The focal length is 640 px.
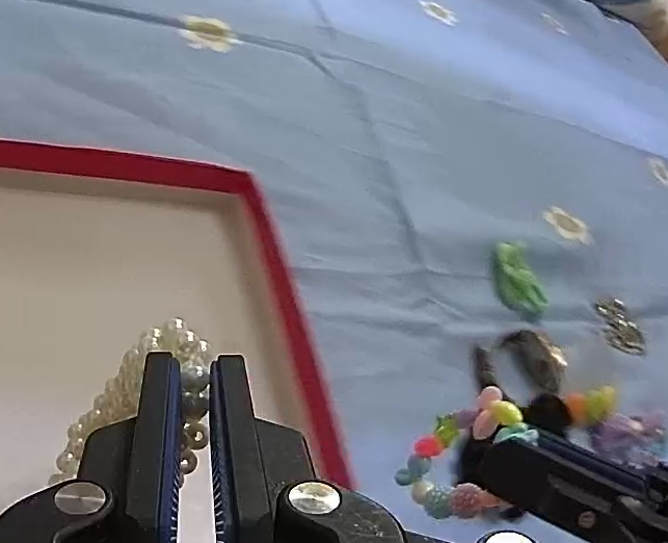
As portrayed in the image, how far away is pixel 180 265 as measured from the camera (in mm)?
315

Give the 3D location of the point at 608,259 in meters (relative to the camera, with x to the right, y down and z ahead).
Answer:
(0.244, -0.006, 0.531)

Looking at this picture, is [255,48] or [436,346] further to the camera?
[255,48]

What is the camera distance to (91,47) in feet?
1.263

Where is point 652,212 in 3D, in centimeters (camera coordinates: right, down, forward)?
(35.5, -5.5, 64.3)

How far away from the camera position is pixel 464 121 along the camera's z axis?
551 millimetres

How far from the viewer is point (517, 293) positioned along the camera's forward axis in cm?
42.2

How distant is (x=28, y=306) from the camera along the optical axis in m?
0.259

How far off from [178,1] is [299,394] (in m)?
0.338

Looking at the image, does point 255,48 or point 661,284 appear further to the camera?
point 661,284

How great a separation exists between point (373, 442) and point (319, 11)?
404mm

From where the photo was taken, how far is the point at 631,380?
0.443 metres

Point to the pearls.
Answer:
(115,399)

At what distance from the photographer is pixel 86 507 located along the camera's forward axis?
0.072m

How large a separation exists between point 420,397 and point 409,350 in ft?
0.098

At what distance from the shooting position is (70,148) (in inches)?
11.70

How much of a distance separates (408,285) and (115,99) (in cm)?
21.2

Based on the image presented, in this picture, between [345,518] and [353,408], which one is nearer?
[345,518]
